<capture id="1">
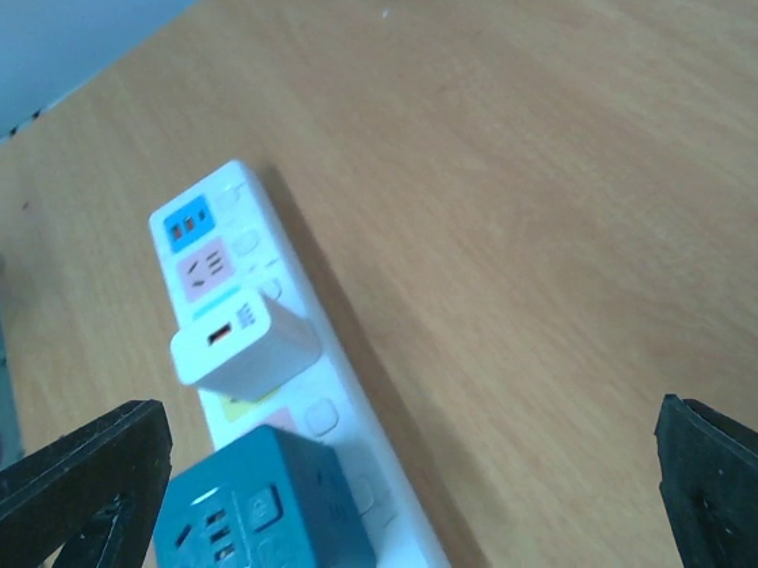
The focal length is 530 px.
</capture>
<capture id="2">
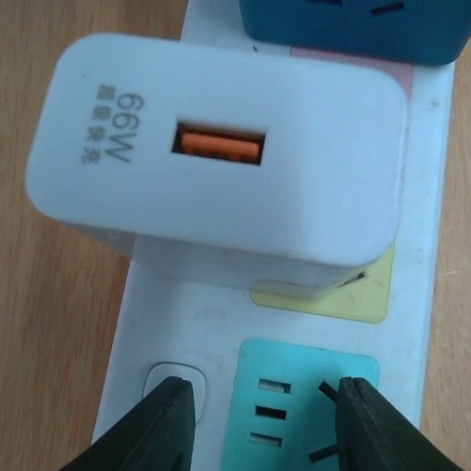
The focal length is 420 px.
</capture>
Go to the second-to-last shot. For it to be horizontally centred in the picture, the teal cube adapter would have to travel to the right.
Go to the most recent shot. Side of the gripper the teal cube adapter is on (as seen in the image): right
